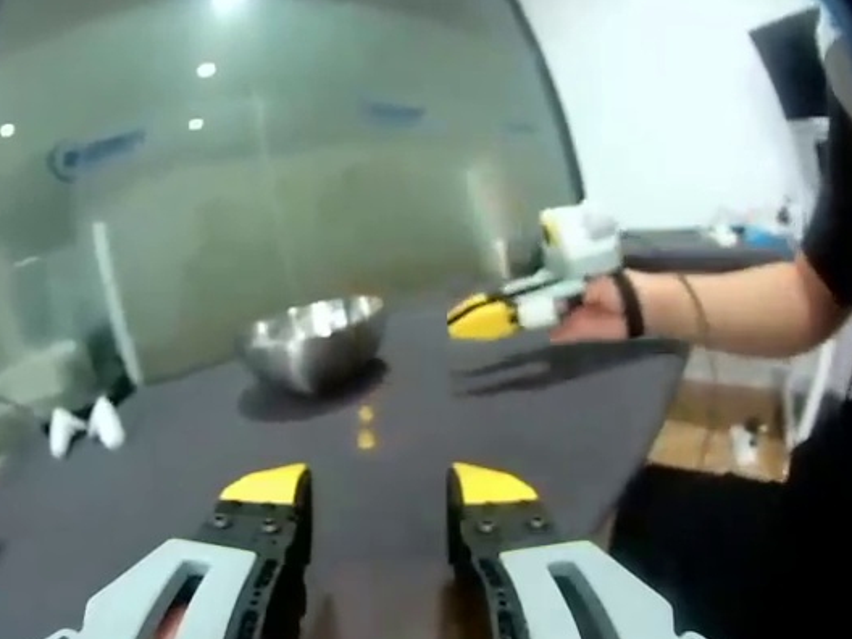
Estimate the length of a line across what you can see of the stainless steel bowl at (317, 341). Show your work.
Physical span: about 16.0 cm
Edges: (248, 364), (383, 333)
Span in the image = sqrt((383 - 248)^2 + (364 - 333)^2) = 139 px
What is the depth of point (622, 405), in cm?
22.9
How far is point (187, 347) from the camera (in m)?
0.660
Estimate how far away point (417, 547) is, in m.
0.161
